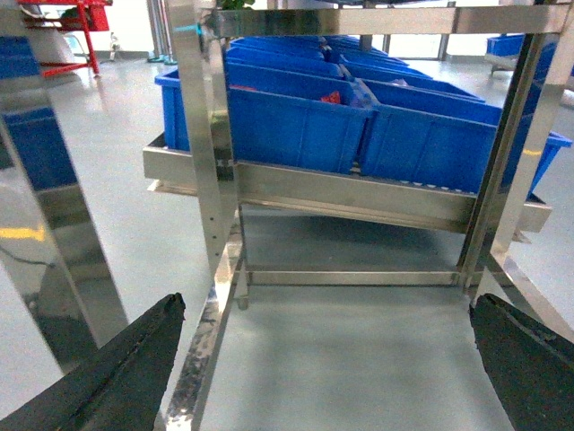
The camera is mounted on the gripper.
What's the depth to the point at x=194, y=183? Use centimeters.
about 83.8cm
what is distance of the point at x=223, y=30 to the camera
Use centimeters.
about 56.8cm
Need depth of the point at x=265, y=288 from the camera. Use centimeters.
about 96.1cm
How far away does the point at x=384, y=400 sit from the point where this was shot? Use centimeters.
about 69.3cm
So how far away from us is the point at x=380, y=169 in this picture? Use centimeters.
about 87.5cm
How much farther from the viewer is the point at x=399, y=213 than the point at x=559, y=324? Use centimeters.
about 28.1cm
